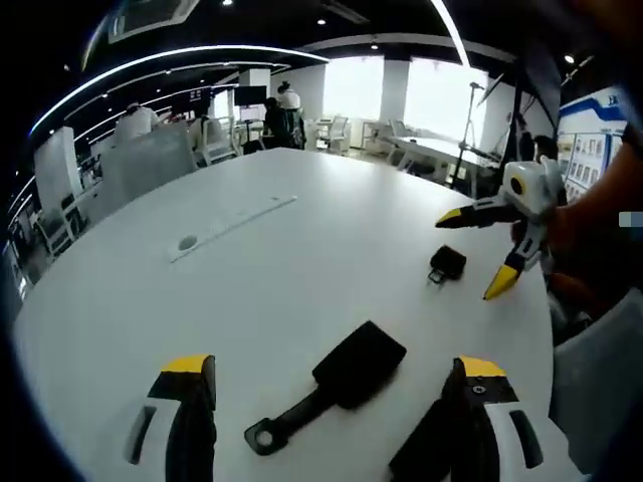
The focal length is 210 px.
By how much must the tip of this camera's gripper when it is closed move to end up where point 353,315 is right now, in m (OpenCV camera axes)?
(0.020, 0.008, 0.110)

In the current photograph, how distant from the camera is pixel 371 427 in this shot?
0.133 metres

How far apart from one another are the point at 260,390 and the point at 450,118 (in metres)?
4.811

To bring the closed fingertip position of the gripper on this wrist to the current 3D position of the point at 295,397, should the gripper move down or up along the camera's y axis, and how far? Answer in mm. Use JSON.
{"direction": "down", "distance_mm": 65}

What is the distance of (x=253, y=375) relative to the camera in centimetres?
16.5

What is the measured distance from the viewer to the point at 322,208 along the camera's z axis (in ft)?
1.376

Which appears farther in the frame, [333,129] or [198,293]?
[333,129]

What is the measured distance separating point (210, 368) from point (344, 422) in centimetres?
12.1

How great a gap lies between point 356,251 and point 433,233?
173mm

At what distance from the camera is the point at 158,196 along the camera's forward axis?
0.490 metres

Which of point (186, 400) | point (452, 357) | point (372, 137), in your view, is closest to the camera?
point (186, 400)

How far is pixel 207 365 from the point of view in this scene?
0.082m

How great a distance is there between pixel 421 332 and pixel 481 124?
14.837 feet

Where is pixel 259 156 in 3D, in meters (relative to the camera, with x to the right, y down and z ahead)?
(-0.311, -0.431, 0.808)

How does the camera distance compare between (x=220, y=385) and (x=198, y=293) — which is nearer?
(x=220, y=385)

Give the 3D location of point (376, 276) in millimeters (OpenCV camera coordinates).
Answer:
(59, 28, 276)

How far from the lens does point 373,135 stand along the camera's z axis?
13.893 feet

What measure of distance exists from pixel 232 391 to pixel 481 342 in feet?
0.902

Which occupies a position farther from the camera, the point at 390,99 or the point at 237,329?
the point at 390,99

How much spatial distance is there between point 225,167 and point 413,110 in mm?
4430

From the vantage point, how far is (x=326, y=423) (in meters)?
0.136

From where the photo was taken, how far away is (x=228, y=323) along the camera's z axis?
0.671 ft

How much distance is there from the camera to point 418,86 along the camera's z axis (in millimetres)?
3116

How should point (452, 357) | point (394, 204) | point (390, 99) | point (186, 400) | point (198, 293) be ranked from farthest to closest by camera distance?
point (390, 99), point (394, 204), point (198, 293), point (452, 357), point (186, 400)

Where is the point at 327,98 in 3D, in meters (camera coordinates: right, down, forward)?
(-0.118, -3.997, 4.324)

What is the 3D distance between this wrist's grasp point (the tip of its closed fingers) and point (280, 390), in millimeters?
88

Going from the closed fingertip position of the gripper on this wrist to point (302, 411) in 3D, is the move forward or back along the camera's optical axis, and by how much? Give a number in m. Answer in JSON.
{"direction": "forward", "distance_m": 0.024}
